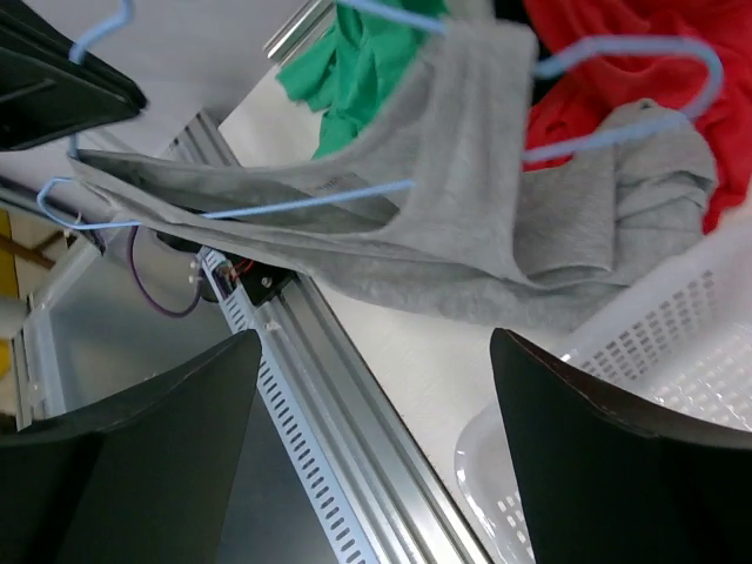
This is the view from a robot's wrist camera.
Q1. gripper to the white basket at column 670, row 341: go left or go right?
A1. right

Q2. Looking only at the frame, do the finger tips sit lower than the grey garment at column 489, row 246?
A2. yes

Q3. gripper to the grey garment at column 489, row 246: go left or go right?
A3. right

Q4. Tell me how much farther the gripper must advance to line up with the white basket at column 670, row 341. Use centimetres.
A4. 9.7cm

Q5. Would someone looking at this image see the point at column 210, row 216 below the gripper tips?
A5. no

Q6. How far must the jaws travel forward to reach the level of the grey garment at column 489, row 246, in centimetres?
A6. 11.7cm

